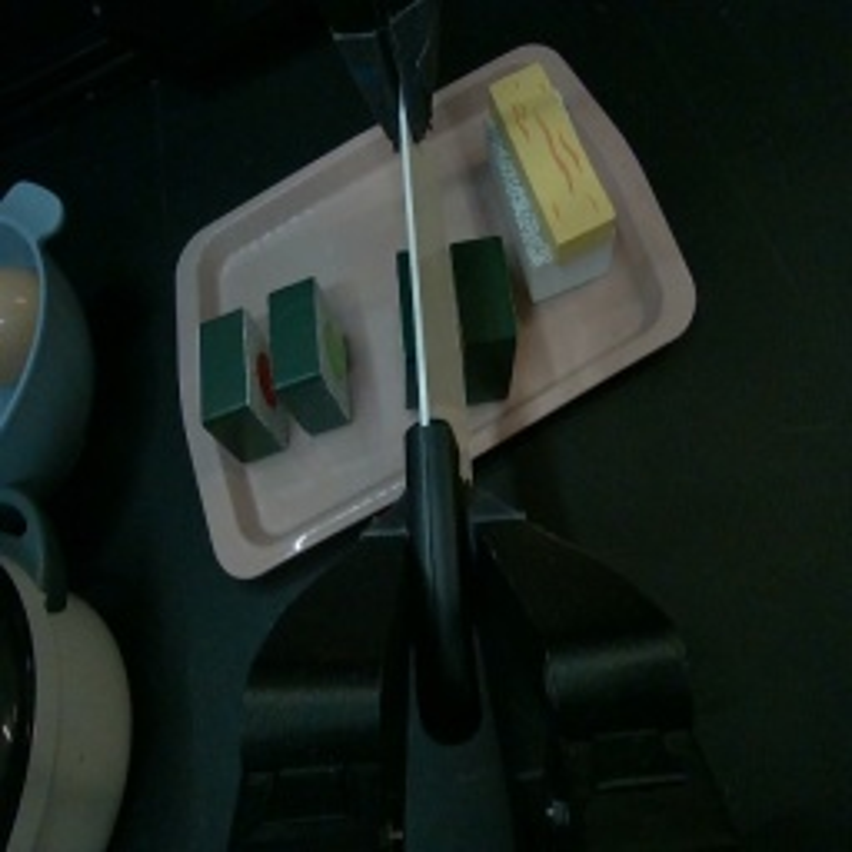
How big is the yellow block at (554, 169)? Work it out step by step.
Actual size ≈ 9.0 cm
Edges: (510, 74), (589, 243)
Size in pixels = √((589 − 510)² + (243 − 74)²) = 187 px
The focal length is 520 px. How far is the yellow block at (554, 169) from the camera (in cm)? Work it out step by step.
Depth = focal length × actual size ÷ size in pixels = 520 × 9.0 ÷ 187 = 25.0 cm
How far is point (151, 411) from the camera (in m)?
0.303
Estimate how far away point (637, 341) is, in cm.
24.9
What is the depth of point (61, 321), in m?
0.278
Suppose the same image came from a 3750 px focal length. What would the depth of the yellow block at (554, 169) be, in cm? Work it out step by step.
Depth = focal length × actual size ÷ size in pixels = 3750 × 9.0 ÷ 187 = 180.5 cm
